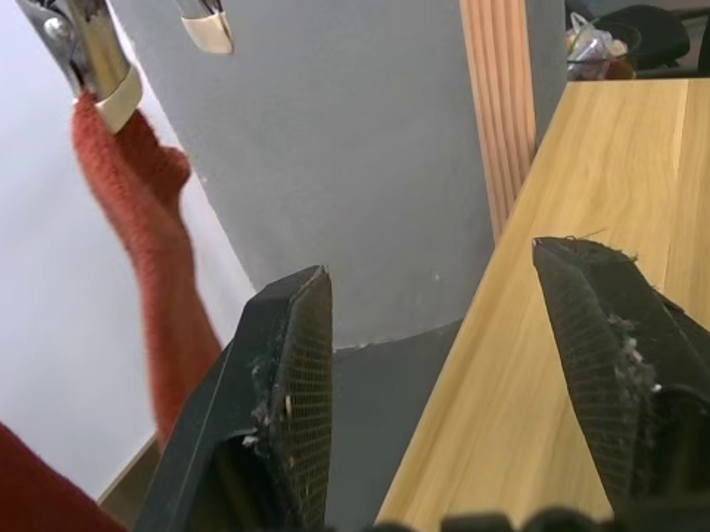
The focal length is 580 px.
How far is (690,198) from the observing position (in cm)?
33.9

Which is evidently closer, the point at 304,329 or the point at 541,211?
the point at 304,329

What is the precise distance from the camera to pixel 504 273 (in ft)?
1.096

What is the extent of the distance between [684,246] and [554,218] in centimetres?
7.6

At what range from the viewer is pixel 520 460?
0.254 m

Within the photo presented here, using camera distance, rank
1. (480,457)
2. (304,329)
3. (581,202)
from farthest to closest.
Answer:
(581,202) > (480,457) > (304,329)

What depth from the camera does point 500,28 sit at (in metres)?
0.386

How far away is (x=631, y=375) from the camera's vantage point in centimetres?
6.5

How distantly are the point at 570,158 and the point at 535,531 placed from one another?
0.381 m

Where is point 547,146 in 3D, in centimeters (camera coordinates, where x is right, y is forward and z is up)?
(14.3, 41.7, 8.8)

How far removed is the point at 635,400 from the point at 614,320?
0.010 meters

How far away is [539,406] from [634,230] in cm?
13.0

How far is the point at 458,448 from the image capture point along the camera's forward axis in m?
0.267

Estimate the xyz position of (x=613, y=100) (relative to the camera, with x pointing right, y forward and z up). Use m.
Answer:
(0.207, 0.442, 0.131)

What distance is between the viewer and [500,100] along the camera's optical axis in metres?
0.413

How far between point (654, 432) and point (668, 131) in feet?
1.304

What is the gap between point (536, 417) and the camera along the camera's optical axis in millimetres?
267

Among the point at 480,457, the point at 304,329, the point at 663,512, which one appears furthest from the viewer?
the point at 480,457

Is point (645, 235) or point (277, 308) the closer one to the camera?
point (277, 308)

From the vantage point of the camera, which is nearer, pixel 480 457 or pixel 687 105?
pixel 480 457

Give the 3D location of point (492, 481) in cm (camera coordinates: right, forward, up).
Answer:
(6.0, 25.1, -9.3)

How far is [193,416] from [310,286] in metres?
0.028

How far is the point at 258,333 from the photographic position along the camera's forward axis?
0.079 meters
